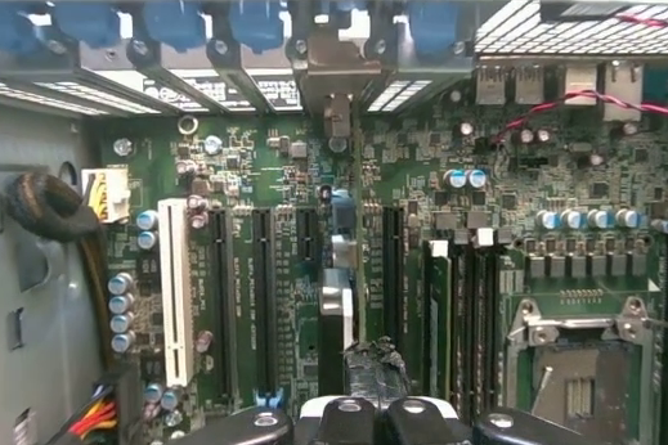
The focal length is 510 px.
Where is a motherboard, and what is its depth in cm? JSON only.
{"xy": [479, 245], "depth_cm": 23.1}
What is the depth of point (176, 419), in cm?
24.6
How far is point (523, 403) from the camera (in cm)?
25.5
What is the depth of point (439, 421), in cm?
10.5
